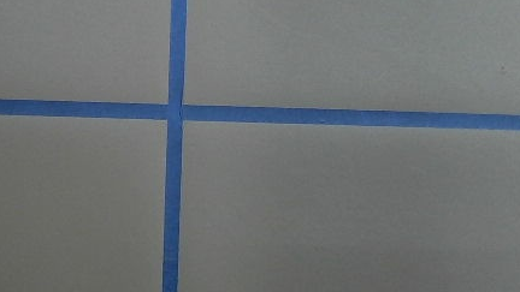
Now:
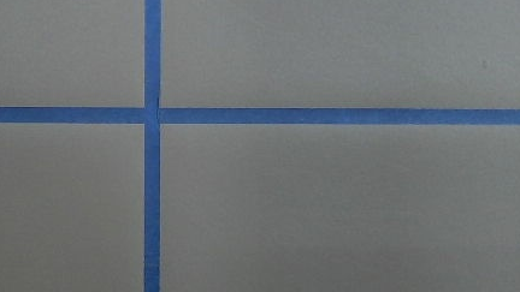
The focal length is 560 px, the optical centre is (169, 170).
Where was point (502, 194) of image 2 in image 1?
[517, 198]
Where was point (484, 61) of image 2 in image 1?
[503, 68]
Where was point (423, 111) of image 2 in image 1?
[441, 115]
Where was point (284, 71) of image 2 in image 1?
[306, 72]
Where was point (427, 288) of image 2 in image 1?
[441, 289]
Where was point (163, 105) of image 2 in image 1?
[186, 102]
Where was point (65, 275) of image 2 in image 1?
[85, 267]
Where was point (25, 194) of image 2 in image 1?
[49, 185]
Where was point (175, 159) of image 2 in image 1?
[196, 155]
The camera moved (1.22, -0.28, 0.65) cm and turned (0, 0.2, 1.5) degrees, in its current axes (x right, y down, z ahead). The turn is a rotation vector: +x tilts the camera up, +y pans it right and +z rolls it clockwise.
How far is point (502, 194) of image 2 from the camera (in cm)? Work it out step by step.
Match in image 1: (517, 198)
Lens distortion: small
Without the rotation = (517, 198) rotated by (0, -0.2, -1.5) degrees = (515, 189)
Parallax in x = 515 - 502 = 13 px
Pixels from centre = 515 - 169 = 346 px
Depth = (focal length · move right - pixels from centre · move ahead) / parallax = (560 · 1.22 - 346 · 0.65) / 13 = (683.2 - 224.9) / 13 = 458.3 / 13 = 35.3 cm
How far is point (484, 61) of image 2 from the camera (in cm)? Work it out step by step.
Match in image 1: (503, 68)
Lens distortion: small
Without the rotation = (503, 68) rotated by (0, -0.2, -1.5) degrees = (498, 60)
Parallax in x = 498 - 484 = 14 px
Pixels from centre = 498 - 169 = 329 px
Depth = (focal length · move right - pixels from centre · move ahead) / parallax = (560 · 1.22 - 329 · 0.65) / 14 = (683.2 - 213.85) / 14 = 469.35 / 14 = 33.5 cm
